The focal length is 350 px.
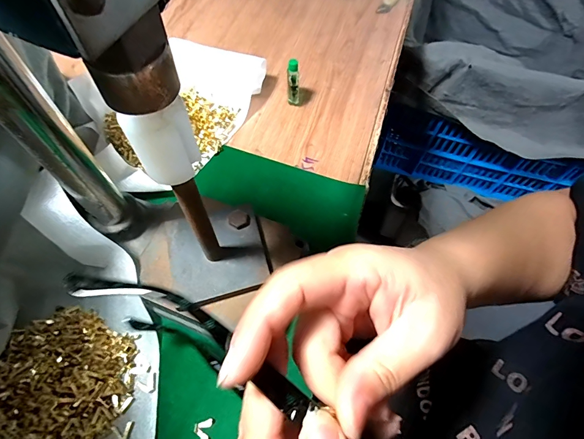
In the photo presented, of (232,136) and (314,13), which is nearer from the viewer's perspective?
(232,136)

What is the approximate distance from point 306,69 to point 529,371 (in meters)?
0.41

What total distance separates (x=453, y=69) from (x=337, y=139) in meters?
0.43

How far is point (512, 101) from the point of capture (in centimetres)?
70.4

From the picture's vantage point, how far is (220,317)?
0.28 metres

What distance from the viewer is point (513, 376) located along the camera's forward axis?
25.9 centimetres

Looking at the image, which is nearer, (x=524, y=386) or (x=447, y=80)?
(x=524, y=386)

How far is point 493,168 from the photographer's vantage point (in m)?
0.88

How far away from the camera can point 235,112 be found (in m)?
0.42

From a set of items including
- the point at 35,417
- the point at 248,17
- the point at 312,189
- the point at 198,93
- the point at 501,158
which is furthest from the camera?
the point at 501,158

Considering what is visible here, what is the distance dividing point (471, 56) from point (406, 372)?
2.367 ft

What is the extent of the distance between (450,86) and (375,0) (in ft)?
0.88

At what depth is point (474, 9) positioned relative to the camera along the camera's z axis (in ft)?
3.21

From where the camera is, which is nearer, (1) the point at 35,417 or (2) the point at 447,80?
(1) the point at 35,417

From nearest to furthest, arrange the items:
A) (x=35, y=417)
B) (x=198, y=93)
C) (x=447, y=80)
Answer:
(x=35, y=417), (x=198, y=93), (x=447, y=80)

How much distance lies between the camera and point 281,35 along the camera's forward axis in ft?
1.65

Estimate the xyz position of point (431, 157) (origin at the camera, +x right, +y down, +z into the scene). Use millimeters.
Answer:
(370, -164, 918)

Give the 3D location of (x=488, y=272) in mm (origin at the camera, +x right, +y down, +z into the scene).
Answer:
(111, 30, 196)

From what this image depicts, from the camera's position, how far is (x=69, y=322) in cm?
29.3

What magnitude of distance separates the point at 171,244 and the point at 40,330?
0.12 m

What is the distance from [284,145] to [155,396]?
28.2 cm

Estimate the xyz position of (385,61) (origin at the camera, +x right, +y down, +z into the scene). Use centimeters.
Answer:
(13.1, -22.0, 48.2)

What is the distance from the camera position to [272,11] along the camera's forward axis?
0.53 m
